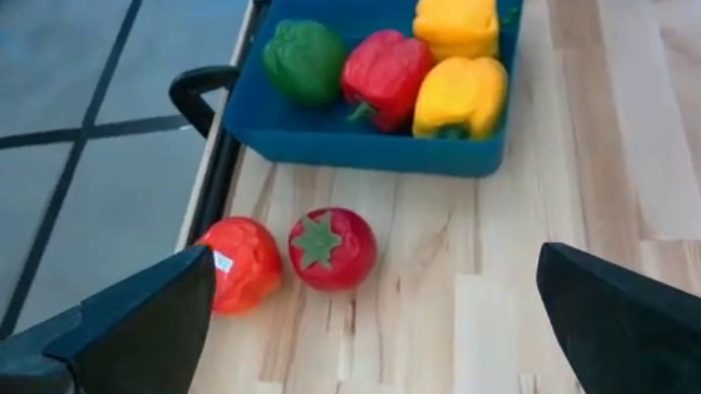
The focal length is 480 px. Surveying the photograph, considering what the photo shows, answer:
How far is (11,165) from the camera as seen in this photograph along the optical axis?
1.990 metres

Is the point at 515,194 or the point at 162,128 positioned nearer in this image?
the point at 515,194

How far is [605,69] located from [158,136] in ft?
5.462

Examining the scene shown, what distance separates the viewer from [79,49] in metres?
2.245

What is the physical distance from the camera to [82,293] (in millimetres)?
1558

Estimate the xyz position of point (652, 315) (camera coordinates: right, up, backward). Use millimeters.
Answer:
(46, -18, -75)

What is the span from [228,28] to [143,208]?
2.743 feet

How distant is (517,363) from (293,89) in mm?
304

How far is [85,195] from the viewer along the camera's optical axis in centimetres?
176.3

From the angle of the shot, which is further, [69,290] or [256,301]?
[69,290]

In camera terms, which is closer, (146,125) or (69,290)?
(69,290)

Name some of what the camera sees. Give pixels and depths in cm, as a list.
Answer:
- tomato (332, 247): 35.4 cm

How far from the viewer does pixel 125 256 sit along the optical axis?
157.1cm

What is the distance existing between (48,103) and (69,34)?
454 mm

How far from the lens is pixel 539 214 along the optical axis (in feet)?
1.269

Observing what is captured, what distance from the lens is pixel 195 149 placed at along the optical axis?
169.2 centimetres

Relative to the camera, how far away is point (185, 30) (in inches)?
80.97

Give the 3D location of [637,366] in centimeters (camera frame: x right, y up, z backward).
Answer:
(4.6, -2.7, -7.9)
